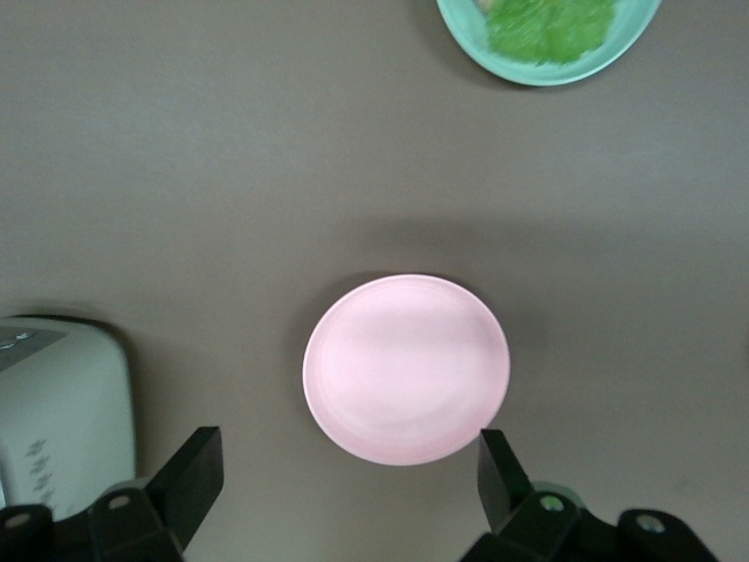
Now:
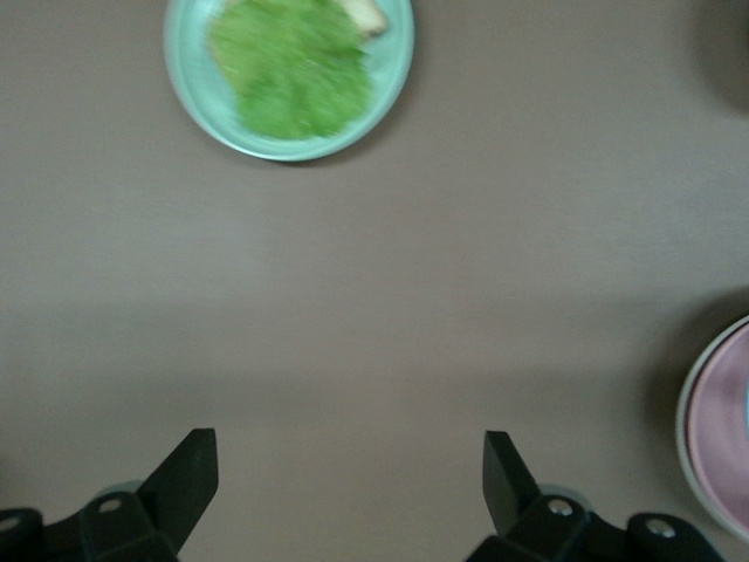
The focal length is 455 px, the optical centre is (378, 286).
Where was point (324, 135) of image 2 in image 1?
[556, 61]
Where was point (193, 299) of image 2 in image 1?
[405, 209]
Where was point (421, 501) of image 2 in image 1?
[580, 391]
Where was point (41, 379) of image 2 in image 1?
[241, 280]
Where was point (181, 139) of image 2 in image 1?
[410, 45]
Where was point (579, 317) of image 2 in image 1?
[731, 247]
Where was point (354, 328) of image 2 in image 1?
[549, 245]
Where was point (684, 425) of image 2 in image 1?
out of view
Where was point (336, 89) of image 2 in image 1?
[584, 16]
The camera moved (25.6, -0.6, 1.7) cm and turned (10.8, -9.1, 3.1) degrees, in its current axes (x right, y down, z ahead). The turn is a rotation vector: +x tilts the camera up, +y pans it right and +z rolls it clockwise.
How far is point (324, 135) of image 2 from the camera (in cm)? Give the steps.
In image 1: (556, 61)
Lens distortion: small
With the camera's turn undone = (556, 61) rotated by (-10.8, 9.1, -3.1) degrees = (618, 137)
Shift in x = 618 - 324 = 294 px
Pixels from centre = 618 - 378 = 240 px
Depth = (focal length * move right - pixels from centre * move ahead) / shift = (455 * 25.6 - 240 * 1.7) / 294 = (11648 - 408) / 294 = 11240 / 294 = 38.2 cm
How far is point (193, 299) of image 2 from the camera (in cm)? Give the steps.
In image 1: (405, 209)
Lens distortion: small
With the camera's turn undone = (405, 209) rotated by (-10.8, 9.1, -3.1) degrees = (476, 292)
Shift in x = 476 - 193 = 283 px
Pixels from centre = 476 - 378 = 98 px
Depth = (focal length * move right - pixels from centre * move ahead) / shift = (455 * 25.6 - 98 * 1.7) / 283 = (11648 - 166.6) / 283 = 11481.4 / 283 = 40.6 cm
